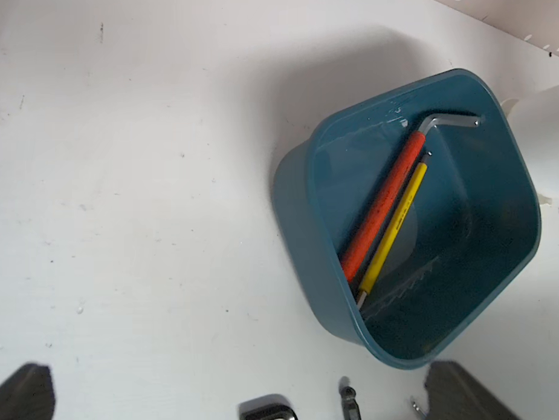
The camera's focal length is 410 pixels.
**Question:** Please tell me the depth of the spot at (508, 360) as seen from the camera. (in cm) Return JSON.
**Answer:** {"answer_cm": 44.9}

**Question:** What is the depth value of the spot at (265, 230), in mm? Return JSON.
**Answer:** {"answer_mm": 314}

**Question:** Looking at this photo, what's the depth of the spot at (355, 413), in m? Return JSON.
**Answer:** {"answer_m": 0.332}

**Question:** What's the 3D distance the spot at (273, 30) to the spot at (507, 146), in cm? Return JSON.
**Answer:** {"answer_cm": 23.6}

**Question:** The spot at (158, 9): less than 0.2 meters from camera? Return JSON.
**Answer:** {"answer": false}

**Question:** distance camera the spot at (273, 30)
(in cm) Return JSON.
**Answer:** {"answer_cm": 34.3}

